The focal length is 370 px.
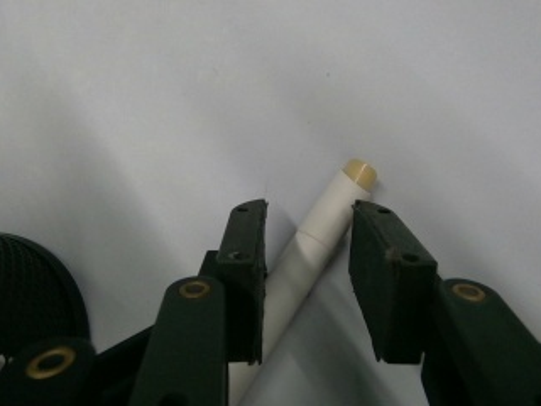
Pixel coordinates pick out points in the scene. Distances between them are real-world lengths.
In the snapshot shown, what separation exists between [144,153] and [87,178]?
0.073 ft

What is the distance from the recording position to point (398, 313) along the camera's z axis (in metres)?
0.068

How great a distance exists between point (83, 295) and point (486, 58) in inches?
6.37

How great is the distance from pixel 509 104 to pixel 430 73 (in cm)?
2.9

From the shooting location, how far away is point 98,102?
0.467 feet

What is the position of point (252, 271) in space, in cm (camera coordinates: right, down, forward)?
(-0.3, 1.3, 6.9)

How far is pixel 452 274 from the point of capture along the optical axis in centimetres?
10.8

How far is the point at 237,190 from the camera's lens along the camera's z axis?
12.4 cm

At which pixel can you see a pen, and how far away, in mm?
(313,246), 105 mm

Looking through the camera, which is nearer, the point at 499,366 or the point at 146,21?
the point at 499,366

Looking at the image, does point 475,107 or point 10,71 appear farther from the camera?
point 10,71

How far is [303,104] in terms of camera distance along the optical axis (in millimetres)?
133

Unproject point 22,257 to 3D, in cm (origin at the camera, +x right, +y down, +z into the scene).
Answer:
(-7.3, 1.6, 10.9)

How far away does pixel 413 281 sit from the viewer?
67 millimetres

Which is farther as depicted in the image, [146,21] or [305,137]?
[146,21]

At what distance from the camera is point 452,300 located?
62mm

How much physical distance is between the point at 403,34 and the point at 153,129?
102 mm

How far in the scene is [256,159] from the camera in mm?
127
